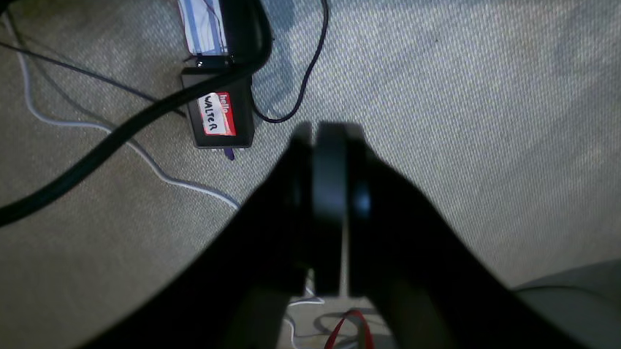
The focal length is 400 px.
<question>what is the distance from camera to the point at <603, 177> minus the distance to the point at <299, 49>
In m, please. Reply in plain English.</question>
<answer>About 0.164 m.</answer>
<question>I need to know which is nearer the camera, the point at <133, 219> or the point at <381, 97>. Reply in plain English.</question>
<answer>That's the point at <381, 97>.</answer>
<question>The point at <576, 263> vs the point at <603, 58>, which is nearer the lens? Reply in plain English.</question>
<answer>The point at <603, 58> is nearer the lens.</answer>
<question>Looking at this photo, what's the depth of the point at <211, 147> in m? Reply in plain English.</question>
<answer>Somewhere near 0.635 m.</answer>
